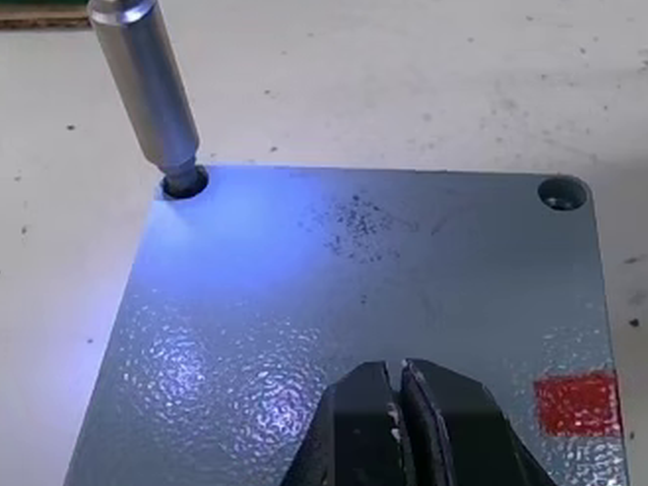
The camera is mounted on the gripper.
1. Estimate the camera's range to the flat grey plastic lid at x=363, y=347.
Close to 4.2 inches.
2. Using depth, how far is the flat grey plastic lid at x=363, y=347 from the point at x=233, y=351?
About 0.7 inches, straight-line.
3. Depth reading at the point at x=221, y=439?
Close to 3.9 inches.
4. Report the depth value at the point at x=233, y=351.
Estimated at 4.3 inches.
5. How far is the point at x=69, y=172 located from the point at x=123, y=183?
Around 0.6 inches, point to point.
6. I want to know how far the point at x=123, y=183 is from the camera.
8.1 inches, roughly.
7. I'm checking: the point at x=69, y=172 further than 20 inches from the camera? True or false?
false
